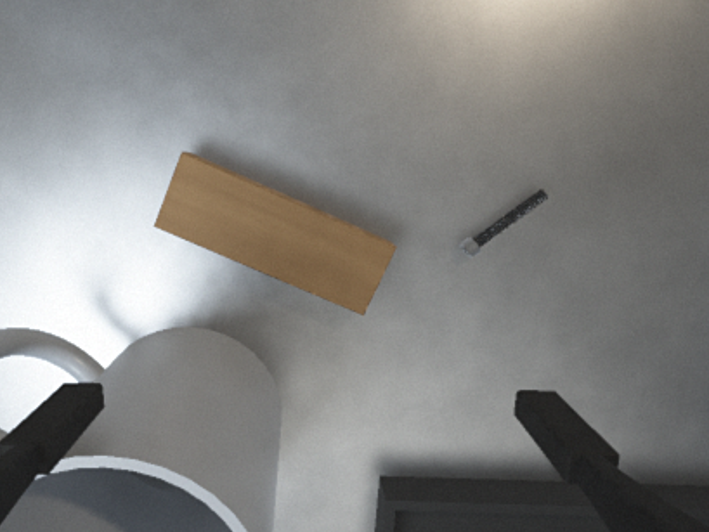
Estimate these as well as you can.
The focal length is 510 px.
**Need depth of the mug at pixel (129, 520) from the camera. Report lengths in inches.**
7.5

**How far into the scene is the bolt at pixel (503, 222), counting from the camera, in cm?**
20.4

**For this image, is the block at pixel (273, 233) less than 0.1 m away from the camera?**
no

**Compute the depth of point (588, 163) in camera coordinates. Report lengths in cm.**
20.9

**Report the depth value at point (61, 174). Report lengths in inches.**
7.4

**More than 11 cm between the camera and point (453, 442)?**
yes

